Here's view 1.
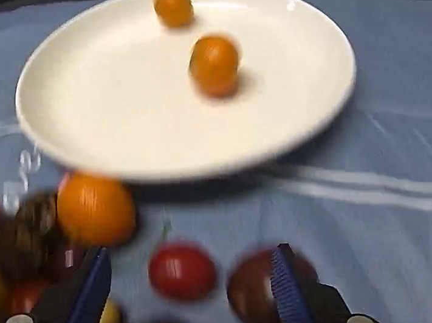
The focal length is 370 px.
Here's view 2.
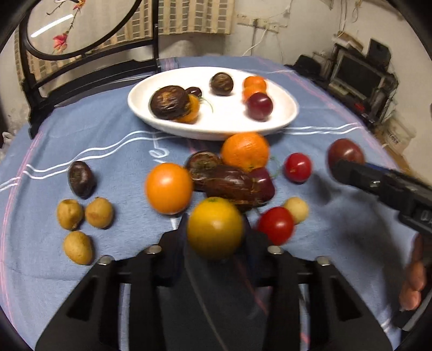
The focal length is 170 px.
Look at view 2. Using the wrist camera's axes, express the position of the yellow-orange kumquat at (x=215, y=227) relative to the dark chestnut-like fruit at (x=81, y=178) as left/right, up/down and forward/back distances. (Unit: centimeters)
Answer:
right 12.4 cm / down 2.7 cm / back 3.0 cm
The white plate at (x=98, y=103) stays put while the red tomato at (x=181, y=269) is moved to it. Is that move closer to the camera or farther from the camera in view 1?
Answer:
farther
